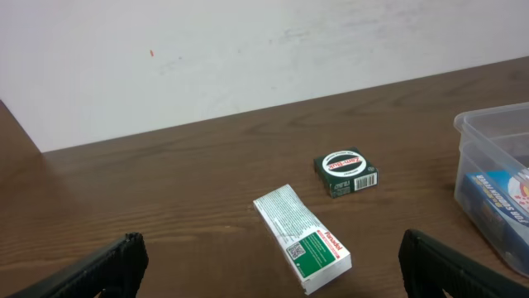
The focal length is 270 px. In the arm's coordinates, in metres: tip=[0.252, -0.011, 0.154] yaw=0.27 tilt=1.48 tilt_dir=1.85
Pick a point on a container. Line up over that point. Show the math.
Container: pixel (491, 194)
Where the gripper would land: below the image
Offset right in the image ≈ 0.189 m
Offset up in the image ≈ 0.122 m
Image right, in the arm's axes = (cos(yaw), sin(yaw)) = (cos(0.27), sin(0.27)) = (0.964, 0.267)
Image up, in the arm's axes = (-sin(yaw), cos(yaw)) = (-0.267, 0.964)
Move = offset right × image right + offset up × image up = 0.189 × (0.964, 0.267) + 0.122 × (-0.267, 0.964) = (0.150, 0.168) m
New position = tip + move = (0.252, -0.011) + (0.150, 0.168) = (0.402, 0.157) m
Length of the move = √(0.150² + 0.168²) = 0.225 m
Lined up before the move (within 0.02 m)? 0.225 ≥ 0.02, so no
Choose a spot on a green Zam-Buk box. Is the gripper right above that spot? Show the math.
Green Zam-Buk box: pixel (348, 173)
Where the gripper would land: below the image
Offset right in the image ≈ 0.081 m
Offset up in the image ≈ 0.207 m
Image right, in the arm's axes = (cos(yaw), sin(yaw)) = (cos(0.27), sin(0.27)) = (0.964, 0.267)
Image up, in the arm's axes = (-sin(yaw), cos(yaw)) = (-0.267, 0.964)
Move = offset right × image right + offset up × image up = 0.081 × (0.964, 0.267) + 0.207 × (-0.267, 0.964) = (0.023, 0.221) m
New position = tip + move = (0.252, -0.011) + (0.023, 0.221) = (0.275, 0.210) m
Length of the move = √(0.023² + 0.221²) = 0.222 m
Lined up (within 0.02 m)? 0.222 ≥ 0.02, so no
